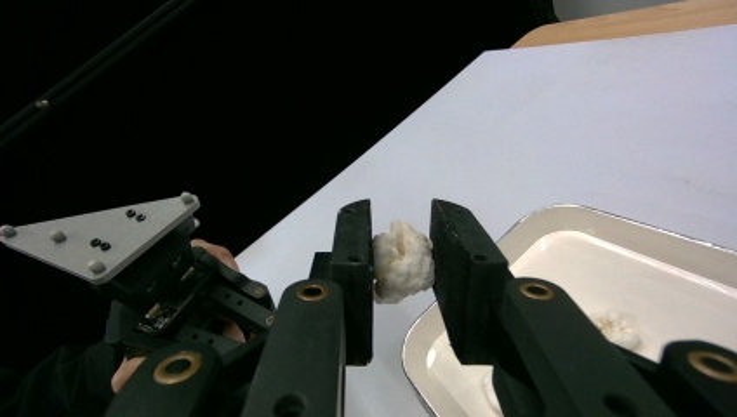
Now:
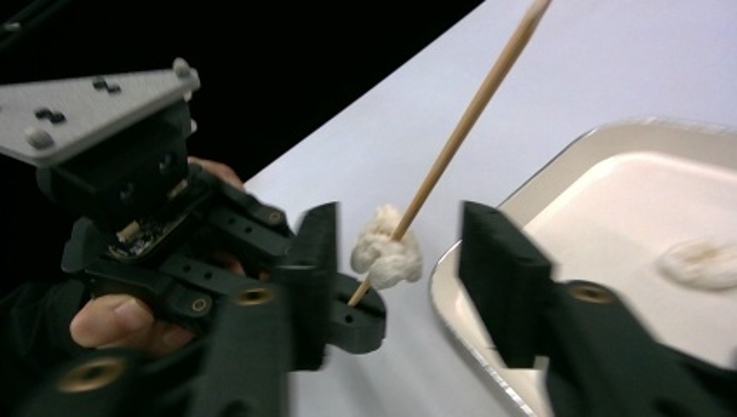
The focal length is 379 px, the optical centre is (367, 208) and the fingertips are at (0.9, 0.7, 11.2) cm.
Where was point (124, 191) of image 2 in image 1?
[149, 287]
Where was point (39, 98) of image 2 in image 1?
[90, 228]
